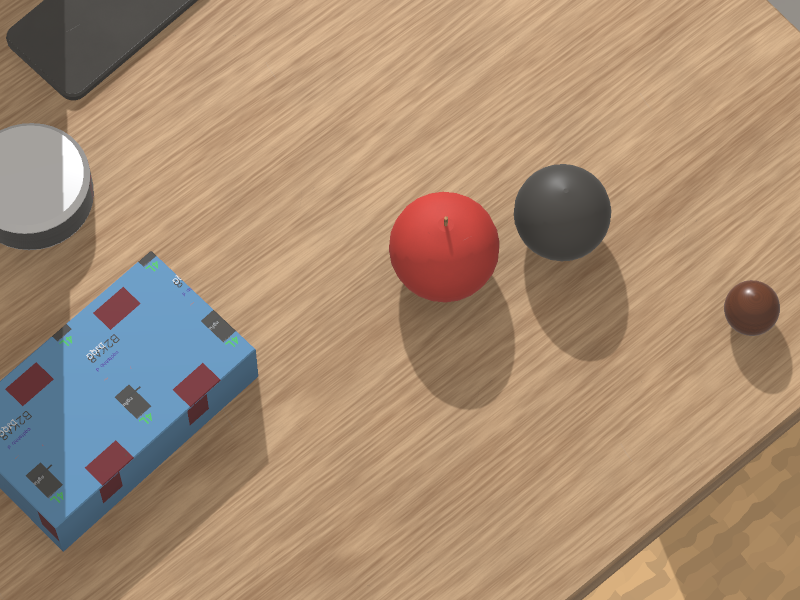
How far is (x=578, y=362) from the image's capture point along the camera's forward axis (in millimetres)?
1726

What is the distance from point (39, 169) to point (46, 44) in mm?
117

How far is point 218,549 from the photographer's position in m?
1.667

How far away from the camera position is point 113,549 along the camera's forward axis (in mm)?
1666

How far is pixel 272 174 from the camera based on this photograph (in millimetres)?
1781

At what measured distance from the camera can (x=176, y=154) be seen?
178.7 cm

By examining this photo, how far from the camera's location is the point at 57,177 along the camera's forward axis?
1.739 metres

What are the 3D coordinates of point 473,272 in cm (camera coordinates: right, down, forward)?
(4.9, -1.8, 169.5)

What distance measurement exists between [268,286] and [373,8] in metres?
0.233

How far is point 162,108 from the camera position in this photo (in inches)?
70.94

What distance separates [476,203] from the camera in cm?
171.3

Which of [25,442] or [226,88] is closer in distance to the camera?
[25,442]

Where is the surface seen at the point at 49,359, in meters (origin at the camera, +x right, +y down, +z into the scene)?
(-0.231, 0.039, 1.669)

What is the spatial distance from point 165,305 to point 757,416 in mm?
405

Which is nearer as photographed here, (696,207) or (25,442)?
(25,442)

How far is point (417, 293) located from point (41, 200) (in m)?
0.265
